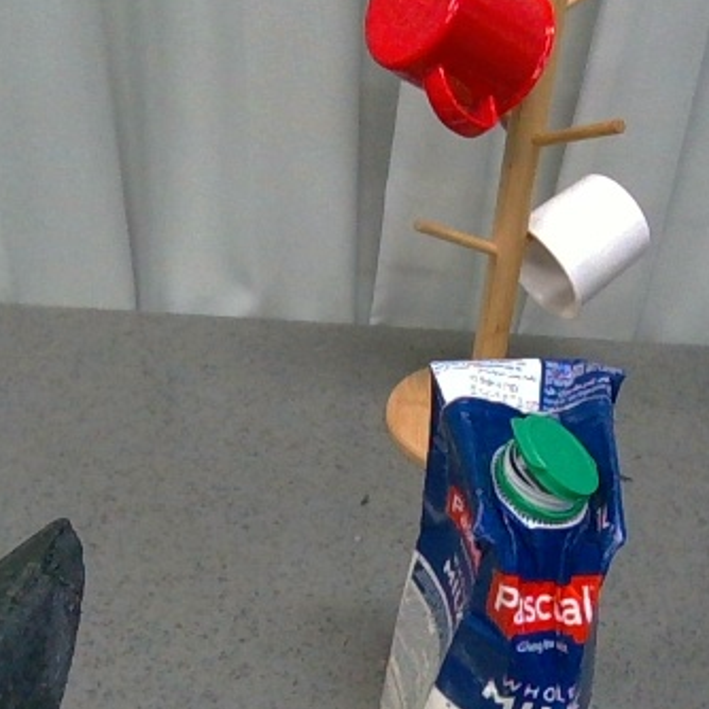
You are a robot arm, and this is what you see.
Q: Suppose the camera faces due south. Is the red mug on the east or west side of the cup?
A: east
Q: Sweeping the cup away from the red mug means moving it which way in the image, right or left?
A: right
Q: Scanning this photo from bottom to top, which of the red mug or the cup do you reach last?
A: the red mug
